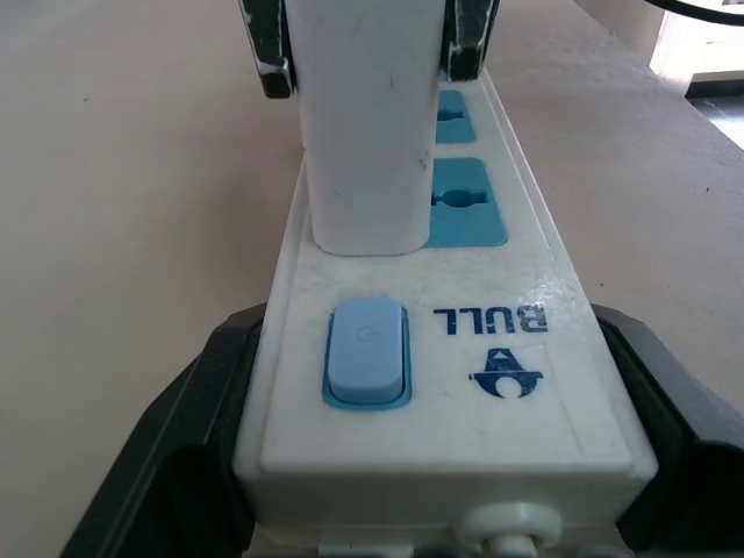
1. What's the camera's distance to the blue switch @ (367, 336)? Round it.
roughly 0.07 m
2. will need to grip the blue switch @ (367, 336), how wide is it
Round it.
roughly 0.01 m
